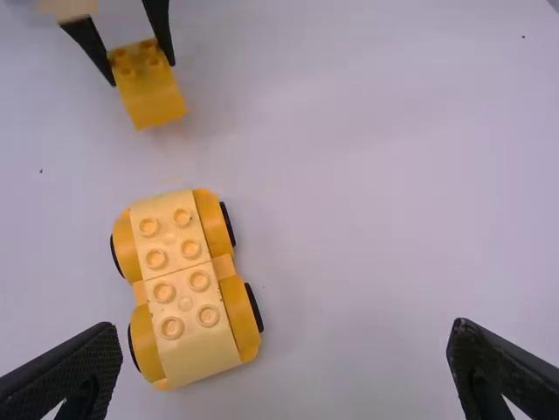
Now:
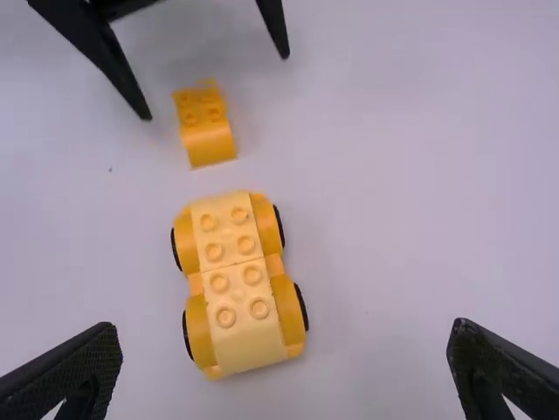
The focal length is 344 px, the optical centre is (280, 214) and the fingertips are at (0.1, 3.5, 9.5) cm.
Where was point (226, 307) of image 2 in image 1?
[172, 317]
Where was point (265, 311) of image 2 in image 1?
[215, 319]
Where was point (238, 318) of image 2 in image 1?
[186, 327]
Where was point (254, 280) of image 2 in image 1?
[201, 286]
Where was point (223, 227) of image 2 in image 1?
[165, 232]
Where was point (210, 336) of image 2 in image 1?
[157, 349]
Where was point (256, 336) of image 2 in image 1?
[205, 345]
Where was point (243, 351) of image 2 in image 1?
[192, 361]
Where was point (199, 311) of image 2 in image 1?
[144, 324]
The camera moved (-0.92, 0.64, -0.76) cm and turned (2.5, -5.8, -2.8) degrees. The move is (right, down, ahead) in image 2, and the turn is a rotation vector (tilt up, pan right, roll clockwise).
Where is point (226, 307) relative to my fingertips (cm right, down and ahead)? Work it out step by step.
In image 1: (172, 317)
Lens distortion: small
Without the rotation = (172, 317) rotated by (-2.5, 5.8, 2.8) degrees = (203, 326)
Disparity in x = 203 − 226 = -23 px
Pixels from centre = 203 − 280 = -77 px
Depth = (focal length × move right − pixels from centre × move ahead) ÷ disparity = (344 × (-0.92) − (-77) × (-0.76)) ÷ (-23) = (-316.48 − 58.52) ÷ (-23) = -375 ÷ (-23) = 16.3 cm
Right of the camera = (x − centre x) × depth ÷ focal length = (226 − 280) × 16.3 ÷ 344 = -2.6 cm
Down from the camera = (y − centre y) × depth ÷ focal length = (307 − 214) × 16.3 ÷ 344 = 4.4 cm
From the fingertips = (right, down, depth) − fingertips = (-2.6, 4.4, 16.3) − (0.1, 3.5, 9.5) = (-2.7, 0.9, 6.8) cm
Between the fingers? no
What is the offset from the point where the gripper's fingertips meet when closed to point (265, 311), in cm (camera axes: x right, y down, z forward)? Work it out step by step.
In image 1: (215, 319)
Lens distortion: small
Without the rotation = (215, 319) rotated by (-2.5, 5.8, 2.8) degrees = (244, 331)
Disparity in x = 244 − 265 = -21 px
Pixels from centre = 244 − 280 = -36 px
Depth = (focal length × move right − pixels from centre × move ahead) ÷ disparity = (344 × (-0.92) − (-36) × (-0.76)) ÷ (-21) = (-316.48 − 27.36) ÷ (-21) = -343.84 ÷ (-21) = 16.4 cm
Right of the camera = (x − centre x) × depth ÷ focal length = (265 − 280) × 16.4 ÷ 344 = -0.7 cm
Down from the camera = (y − centre y) × depth ÷ focal length = (311 − 214) × 16.4 ÷ 344 = 4.6 cm
From the fingertips = (right, down, depth) − fingertips = (-0.7, 4.6, 16.4) − (0.1, 3.5, 9.5) = (-0.8, 1.1, 6.9) cm
Between the fingers? no
